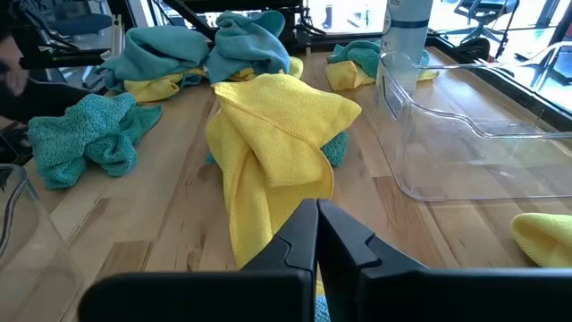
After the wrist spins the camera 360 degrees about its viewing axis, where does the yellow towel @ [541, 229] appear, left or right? Right
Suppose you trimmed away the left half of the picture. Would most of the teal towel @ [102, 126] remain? No
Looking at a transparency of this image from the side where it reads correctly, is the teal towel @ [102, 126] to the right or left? Left
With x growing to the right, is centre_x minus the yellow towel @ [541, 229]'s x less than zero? Yes
